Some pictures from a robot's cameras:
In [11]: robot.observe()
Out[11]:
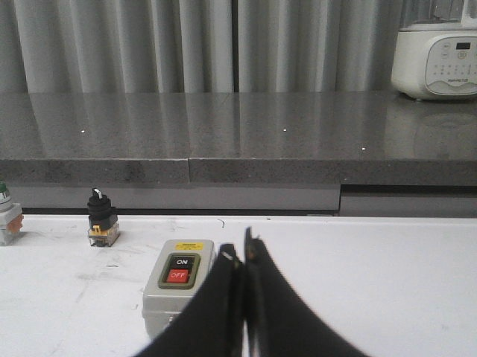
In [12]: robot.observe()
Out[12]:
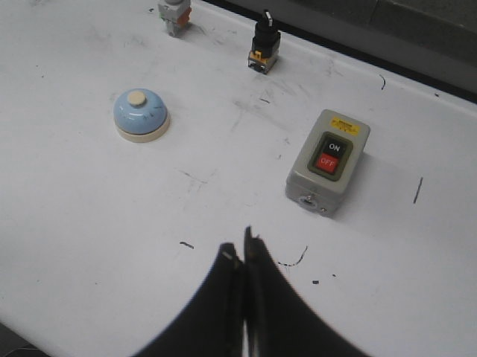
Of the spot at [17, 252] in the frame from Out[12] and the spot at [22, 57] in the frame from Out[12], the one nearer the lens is the spot at [17, 252] in the frame from Out[12].
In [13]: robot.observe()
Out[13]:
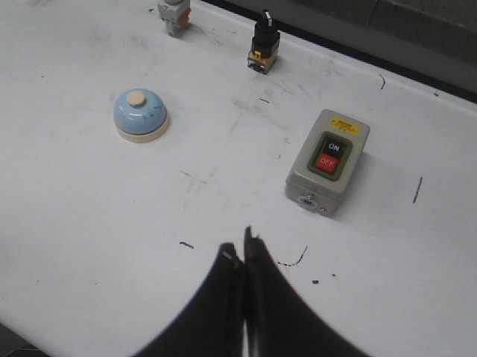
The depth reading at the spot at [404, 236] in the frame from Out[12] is 38.1 cm.
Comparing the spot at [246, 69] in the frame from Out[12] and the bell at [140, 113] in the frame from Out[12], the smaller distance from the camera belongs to the bell at [140, 113] in the frame from Out[12].
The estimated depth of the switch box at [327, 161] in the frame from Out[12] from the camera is 36.0 cm.
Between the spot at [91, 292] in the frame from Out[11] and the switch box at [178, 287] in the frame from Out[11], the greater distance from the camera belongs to the spot at [91, 292] in the frame from Out[11].
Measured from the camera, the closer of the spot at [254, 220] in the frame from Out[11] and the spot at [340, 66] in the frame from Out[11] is the spot at [254, 220] in the frame from Out[11].
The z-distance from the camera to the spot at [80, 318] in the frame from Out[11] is 36.8 cm.
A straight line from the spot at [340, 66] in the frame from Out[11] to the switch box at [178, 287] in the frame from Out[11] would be 94.8 cm long.
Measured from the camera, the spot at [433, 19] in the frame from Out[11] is 85.0 cm away.
